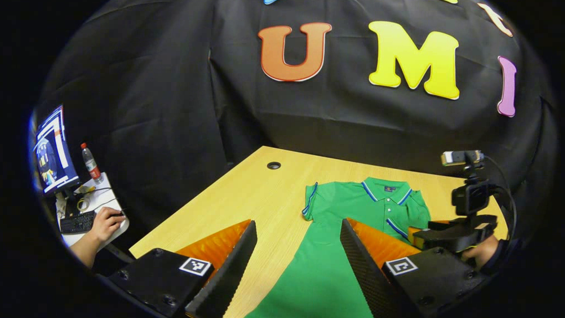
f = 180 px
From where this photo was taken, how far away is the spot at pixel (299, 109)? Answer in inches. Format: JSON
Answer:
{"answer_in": 24.9}
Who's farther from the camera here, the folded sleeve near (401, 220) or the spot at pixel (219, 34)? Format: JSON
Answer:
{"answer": "spot at pixel (219, 34)"}
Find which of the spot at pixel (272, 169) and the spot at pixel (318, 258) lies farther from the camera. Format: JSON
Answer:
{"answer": "spot at pixel (272, 169)"}
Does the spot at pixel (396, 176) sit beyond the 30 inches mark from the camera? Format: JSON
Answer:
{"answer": false}
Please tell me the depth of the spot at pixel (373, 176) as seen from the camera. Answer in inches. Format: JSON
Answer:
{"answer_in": 22.1}
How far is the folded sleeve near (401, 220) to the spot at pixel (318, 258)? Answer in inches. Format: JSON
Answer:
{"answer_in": 9.9}
